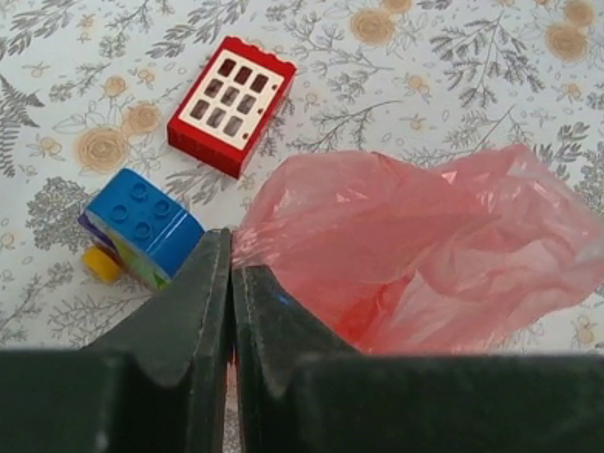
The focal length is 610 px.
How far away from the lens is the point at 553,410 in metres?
0.034

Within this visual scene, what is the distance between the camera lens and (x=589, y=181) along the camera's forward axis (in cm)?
52.4

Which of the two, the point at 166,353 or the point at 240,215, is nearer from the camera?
the point at 166,353

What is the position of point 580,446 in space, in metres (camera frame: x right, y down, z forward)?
(0.014, 0.011, 0.034)

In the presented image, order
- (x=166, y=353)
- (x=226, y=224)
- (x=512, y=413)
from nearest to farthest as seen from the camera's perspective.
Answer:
1. (x=512, y=413)
2. (x=166, y=353)
3. (x=226, y=224)

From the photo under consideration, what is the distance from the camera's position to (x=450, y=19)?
55.8 cm

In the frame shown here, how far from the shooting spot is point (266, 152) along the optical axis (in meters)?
0.482

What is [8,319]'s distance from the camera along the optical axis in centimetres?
40.7

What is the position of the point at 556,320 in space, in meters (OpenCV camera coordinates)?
(0.188, 0.069, 0.479)

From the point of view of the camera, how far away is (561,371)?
0.118 ft

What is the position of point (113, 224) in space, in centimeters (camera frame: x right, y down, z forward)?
(-10.0, -0.1, 31.4)

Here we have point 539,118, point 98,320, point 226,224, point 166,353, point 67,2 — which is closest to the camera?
point 166,353

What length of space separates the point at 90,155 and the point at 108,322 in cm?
13.1

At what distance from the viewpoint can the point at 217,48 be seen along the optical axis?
506 mm

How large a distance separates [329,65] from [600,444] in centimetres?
50.9

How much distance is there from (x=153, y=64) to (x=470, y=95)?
273 millimetres

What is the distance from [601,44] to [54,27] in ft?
1.628

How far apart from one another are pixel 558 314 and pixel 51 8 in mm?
479

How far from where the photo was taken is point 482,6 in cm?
56.9

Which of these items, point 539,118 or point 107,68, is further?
point 539,118

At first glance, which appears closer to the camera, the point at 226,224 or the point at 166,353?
the point at 166,353

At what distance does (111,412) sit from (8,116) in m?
0.487

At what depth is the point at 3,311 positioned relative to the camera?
0.407m
